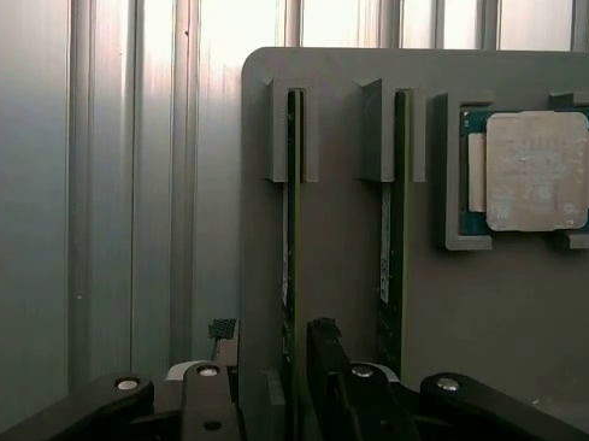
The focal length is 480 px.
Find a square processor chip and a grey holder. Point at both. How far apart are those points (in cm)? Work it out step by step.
Square processor chip: pixel (534, 171), depth ~ 17.0 cm
Grey holder: pixel (343, 176), depth ~ 18.0 cm
Offset across the image ~ 6.7 cm
Depth offset = 18.0 - 17.0 = 1.0 cm
Straight-line distance = sqrt(offset across the image**2 + depth offset**2) = sqrt(6.7**2 + 1.0**2) = 6.8 cm
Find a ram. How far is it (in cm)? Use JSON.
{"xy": [293, 224], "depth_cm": 16.5}
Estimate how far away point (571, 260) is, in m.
0.18
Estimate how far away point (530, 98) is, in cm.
18.3
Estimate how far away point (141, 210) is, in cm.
18.5
